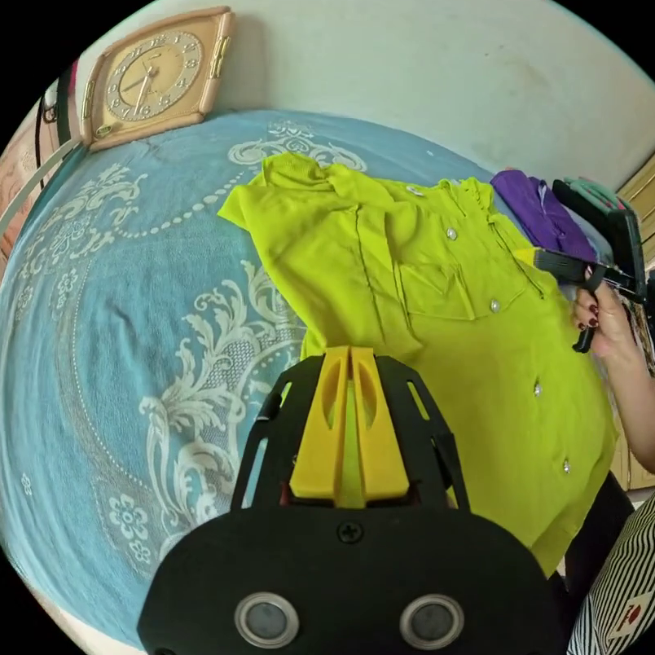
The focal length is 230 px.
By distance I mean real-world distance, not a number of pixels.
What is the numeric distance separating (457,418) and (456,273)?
8.09 inches

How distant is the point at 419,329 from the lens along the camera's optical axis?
9.48 inches

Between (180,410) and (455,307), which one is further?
(455,307)

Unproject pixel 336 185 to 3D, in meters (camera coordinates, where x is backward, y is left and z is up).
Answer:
(-0.287, -0.008, 0.198)

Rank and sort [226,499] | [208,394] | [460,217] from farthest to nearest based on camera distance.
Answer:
[460,217] > [208,394] > [226,499]

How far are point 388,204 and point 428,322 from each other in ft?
0.56

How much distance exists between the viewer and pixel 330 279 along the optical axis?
224 millimetres

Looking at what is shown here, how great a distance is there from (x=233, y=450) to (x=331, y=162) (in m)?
0.47

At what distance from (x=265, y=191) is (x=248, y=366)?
0.675ft

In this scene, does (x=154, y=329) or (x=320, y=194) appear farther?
(x=320, y=194)

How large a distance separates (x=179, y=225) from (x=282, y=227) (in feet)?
0.47

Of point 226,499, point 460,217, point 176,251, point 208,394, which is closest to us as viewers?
point 226,499

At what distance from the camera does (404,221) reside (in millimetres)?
286

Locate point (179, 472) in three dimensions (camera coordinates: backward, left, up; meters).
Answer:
(-0.134, 0.121, -0.108)

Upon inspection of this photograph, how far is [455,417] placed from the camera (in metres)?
0.20

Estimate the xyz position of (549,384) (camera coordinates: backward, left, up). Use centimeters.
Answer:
(-25.3, -36.7, -8.1)

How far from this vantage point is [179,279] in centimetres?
21.2

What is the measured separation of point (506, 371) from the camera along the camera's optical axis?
245 mm

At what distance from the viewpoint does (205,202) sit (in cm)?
27.0

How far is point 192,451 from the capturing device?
145mm

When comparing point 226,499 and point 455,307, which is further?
point 455,307

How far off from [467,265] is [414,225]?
0.361 feet

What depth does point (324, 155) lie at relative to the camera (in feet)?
1.27
